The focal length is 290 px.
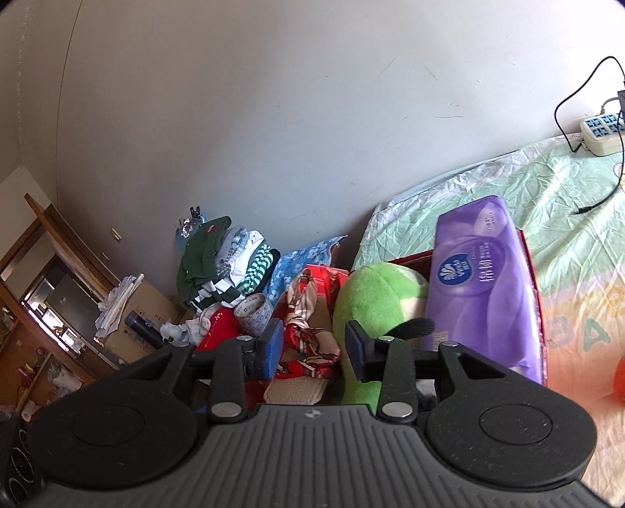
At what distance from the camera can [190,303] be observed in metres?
0.739

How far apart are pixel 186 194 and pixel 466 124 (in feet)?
2.816

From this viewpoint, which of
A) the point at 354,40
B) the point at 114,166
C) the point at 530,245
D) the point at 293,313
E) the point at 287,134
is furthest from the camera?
the point at 114,166

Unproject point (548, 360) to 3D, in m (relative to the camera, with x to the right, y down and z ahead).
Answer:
(0.226, 0.103, 0.203)

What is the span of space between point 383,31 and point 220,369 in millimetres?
553

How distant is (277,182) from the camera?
74.2cm

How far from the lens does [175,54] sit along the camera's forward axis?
545 mm

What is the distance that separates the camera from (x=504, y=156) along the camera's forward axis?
44.8cm

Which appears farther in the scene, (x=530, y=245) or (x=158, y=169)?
(x=158, y=169)

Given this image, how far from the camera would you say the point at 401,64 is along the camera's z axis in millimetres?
431

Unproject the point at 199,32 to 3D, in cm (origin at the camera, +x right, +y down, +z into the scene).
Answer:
(-27.0, -51.1, 48.7)

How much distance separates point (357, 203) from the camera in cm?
69.3

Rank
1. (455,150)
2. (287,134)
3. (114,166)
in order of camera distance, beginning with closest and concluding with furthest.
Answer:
1. (455,150)
2. (287,134)
3. (114,166)

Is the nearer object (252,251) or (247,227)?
(252,251)

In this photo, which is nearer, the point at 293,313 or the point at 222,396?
the point at 222,396

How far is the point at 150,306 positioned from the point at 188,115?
0.805 meters

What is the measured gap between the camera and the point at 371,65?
453 millimetres

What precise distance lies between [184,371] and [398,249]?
0.460m

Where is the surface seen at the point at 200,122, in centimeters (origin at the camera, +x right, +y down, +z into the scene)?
(-31.0, -35.1, 68.1)

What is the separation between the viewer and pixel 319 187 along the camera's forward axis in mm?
703

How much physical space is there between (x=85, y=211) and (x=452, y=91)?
6.542 ft

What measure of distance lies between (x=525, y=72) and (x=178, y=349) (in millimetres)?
598

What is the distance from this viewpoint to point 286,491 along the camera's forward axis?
3.6 centimetres
